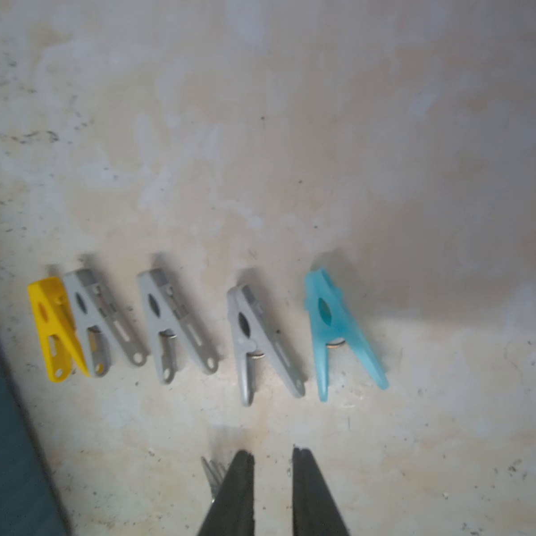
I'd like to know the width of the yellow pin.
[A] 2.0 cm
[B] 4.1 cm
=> [A]
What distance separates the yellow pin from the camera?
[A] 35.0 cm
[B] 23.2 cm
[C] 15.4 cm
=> [C]
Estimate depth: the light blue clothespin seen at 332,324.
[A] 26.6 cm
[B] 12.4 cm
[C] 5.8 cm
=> [B]
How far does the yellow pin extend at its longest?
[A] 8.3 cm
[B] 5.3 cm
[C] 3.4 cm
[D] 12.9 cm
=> [B]
